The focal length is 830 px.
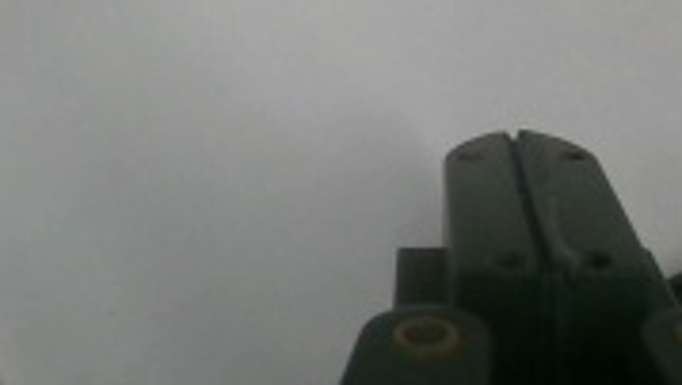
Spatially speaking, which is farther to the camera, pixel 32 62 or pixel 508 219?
pixel 32 62

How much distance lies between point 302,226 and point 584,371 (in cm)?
7.1

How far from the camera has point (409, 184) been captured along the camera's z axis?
0.452 ft

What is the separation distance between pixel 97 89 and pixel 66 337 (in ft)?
0.140

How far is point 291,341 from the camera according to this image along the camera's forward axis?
13.7cm

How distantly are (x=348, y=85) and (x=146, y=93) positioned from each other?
0.117 ft

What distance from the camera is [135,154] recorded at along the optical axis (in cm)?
14.7

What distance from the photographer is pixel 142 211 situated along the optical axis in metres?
0.145

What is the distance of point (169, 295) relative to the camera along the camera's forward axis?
0.142m

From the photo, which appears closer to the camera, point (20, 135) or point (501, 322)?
point (501, 322)

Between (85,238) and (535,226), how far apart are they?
89mm

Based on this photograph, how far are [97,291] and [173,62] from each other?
41 mm

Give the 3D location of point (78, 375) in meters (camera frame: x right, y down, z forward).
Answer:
(-0.042, 0.030, 0.142)

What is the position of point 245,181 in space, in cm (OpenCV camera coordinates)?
(-1.6, -0.2, 14.3)

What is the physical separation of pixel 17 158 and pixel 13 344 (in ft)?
0.104

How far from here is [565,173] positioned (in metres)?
0.092

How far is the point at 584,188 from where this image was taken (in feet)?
0.290

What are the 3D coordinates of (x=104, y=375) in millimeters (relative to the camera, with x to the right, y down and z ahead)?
(-38, 30, 141)

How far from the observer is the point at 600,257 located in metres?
0.077

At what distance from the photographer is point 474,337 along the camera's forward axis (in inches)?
2.75
